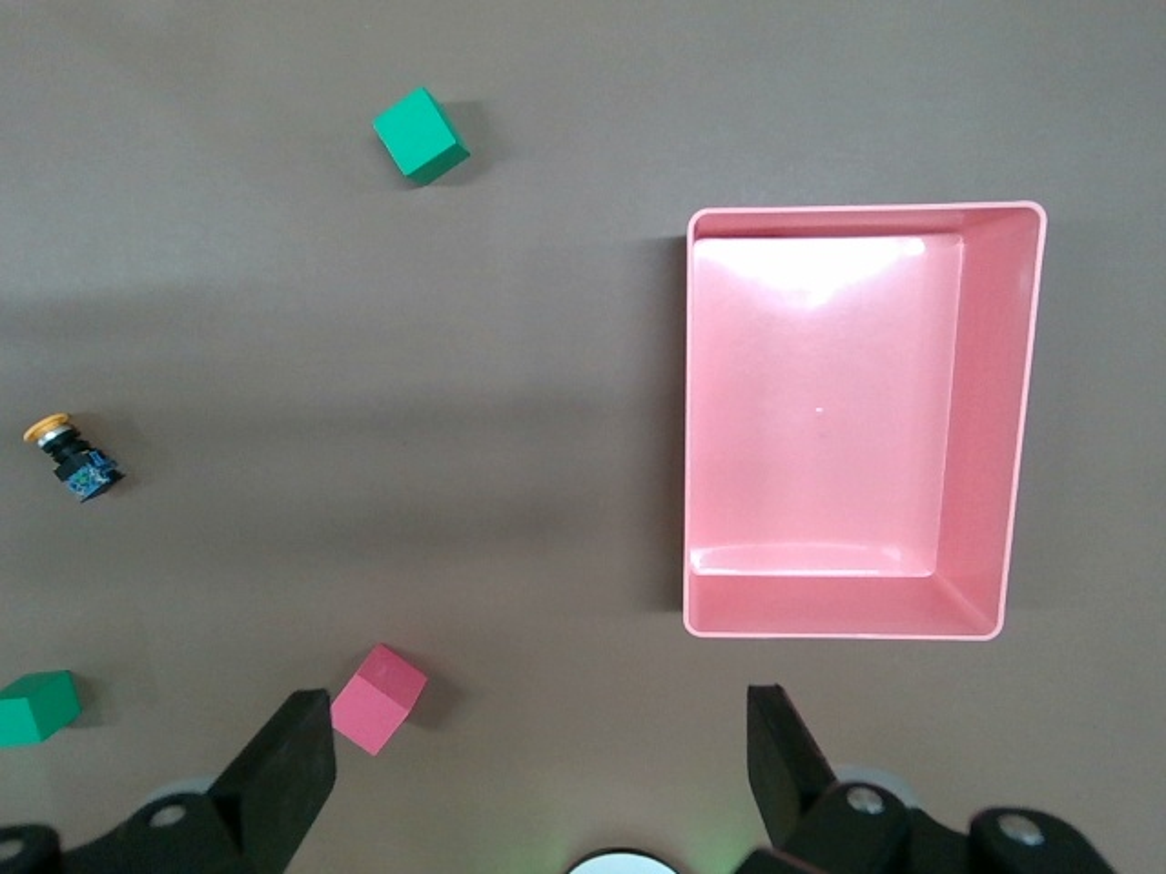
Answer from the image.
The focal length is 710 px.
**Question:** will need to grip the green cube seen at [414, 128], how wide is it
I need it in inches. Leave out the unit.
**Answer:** 2.1

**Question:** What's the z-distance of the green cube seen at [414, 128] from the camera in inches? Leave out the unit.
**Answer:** 21.2

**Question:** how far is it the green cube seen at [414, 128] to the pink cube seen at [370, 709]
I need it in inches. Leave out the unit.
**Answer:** 19.5

